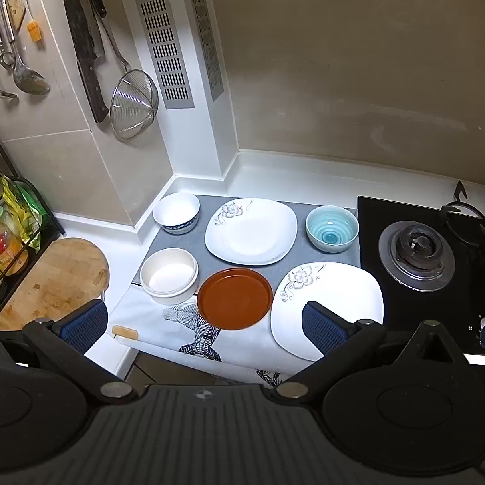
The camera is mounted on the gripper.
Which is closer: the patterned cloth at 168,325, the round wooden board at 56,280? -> Of the two, the patterned cloth at 168,325 and the round wooden board at 56,280, the one nearest the camera is the patterned cloth.
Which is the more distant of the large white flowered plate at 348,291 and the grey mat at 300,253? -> Between the large white flowered plate at 348,291 and the grey mat at 300,253, the greater distance from the camera belongs to the grey mat.
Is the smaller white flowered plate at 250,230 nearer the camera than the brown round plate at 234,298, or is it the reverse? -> Weighing the smaller white flowered plate at 250,230 against the brown round plate at 234,298 for camera distance, the nearer is the brown round plate.
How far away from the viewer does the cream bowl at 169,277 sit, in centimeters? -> Relative to the camera, the cream bowl at 169,277 sits at a depth of 63cm.
